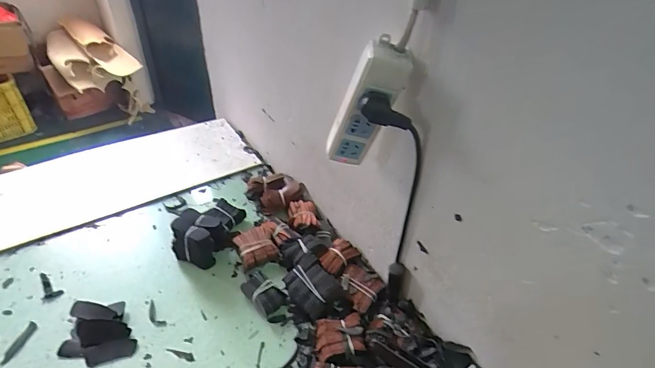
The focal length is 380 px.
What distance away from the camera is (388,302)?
23.68 inches

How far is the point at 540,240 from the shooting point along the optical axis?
1.217 ft

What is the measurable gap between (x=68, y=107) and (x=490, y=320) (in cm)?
220.2

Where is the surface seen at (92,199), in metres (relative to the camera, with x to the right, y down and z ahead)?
(-0.467, 0.031, 0.758)

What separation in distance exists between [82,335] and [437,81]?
0.578 metres

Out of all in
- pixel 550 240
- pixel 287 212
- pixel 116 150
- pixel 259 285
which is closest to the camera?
pixel 550 240

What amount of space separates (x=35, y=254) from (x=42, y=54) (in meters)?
1.621

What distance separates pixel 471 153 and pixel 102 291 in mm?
567

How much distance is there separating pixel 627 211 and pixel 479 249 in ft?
0.538

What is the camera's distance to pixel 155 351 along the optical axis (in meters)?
0.540

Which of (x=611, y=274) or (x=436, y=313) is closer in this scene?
(x=611, y=274)

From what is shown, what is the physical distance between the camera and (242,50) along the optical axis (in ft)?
2.649

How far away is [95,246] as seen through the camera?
66.9cm

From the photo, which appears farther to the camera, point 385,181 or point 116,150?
point 116,150

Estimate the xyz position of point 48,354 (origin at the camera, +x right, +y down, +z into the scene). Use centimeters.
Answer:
(-38.2, 23.3, 52.3)

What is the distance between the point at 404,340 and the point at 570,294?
0.848 ft

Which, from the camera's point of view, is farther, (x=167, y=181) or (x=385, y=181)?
(x=167, y=181)

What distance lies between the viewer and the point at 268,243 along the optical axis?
2.189ft

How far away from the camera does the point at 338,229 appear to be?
70.0 centimetres

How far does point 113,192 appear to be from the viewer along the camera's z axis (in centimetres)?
77.7

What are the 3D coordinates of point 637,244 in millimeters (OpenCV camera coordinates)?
(243, 47, 299)

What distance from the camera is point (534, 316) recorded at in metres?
0.408

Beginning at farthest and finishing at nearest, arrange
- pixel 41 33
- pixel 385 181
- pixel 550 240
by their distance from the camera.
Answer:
pixel 41 33
pixel 385 181
pixel 550 240
